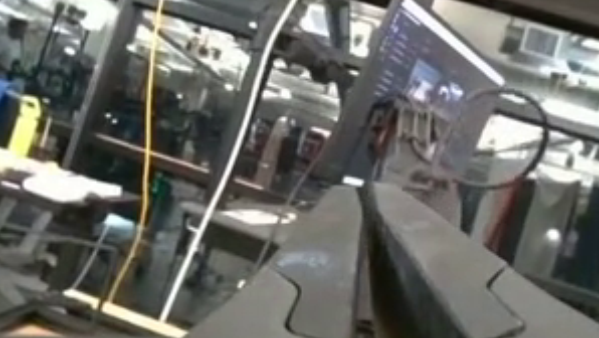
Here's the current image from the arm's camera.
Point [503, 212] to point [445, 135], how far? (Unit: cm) 222.1
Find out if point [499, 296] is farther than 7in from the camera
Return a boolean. False
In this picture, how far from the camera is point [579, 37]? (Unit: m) 3.300
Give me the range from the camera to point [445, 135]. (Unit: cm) 137.4
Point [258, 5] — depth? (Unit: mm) 3421
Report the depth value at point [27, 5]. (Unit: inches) 136.3
